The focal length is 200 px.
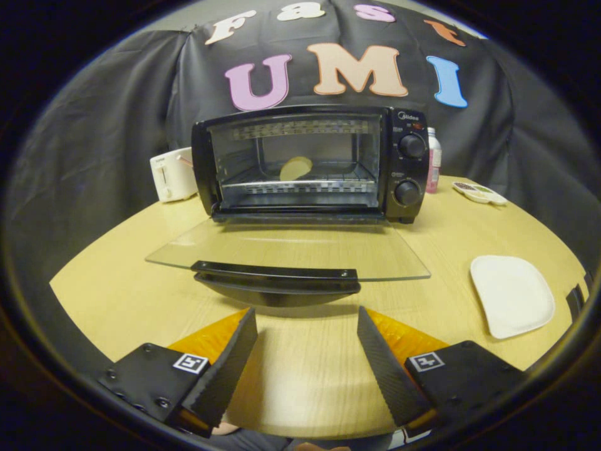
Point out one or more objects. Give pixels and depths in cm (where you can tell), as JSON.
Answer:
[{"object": "white toaster", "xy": [173, 174], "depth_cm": 46.4}, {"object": "small dish", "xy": [479, 191], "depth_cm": 41.5}, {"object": "white square plate", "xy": [511, 294]}, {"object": "black toaster oven", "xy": [406, 156], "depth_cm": 23.5}, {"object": "black handle", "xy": [275, 279], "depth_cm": 15.7}, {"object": "pink bottle", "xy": [434, 160], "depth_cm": 41.2}]

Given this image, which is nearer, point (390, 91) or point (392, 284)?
point (392, 284)

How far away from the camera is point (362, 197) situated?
31.0 cm

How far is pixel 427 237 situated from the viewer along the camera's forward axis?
0.904 feet

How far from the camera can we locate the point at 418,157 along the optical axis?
232mm

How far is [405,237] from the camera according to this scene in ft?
0.924

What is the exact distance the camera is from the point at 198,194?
52.9 centimetres

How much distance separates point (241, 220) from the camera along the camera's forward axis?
34.4cm

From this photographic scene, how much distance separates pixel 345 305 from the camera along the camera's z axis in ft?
0.603

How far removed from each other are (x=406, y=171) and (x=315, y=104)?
16.2cm

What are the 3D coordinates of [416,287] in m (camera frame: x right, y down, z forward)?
(0.127, 0.078, 0.191)

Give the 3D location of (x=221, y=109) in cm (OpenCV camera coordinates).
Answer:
(-34.0, -56.8, 69.0)

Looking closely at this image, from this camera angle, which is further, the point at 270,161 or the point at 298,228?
the point at 270,161

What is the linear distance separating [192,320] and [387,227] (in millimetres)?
306

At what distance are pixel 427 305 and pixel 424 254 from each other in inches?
3.85

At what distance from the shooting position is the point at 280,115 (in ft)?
0.783

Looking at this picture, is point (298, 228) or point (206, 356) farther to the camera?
point (298, 228)

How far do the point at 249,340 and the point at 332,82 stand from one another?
0.822 m
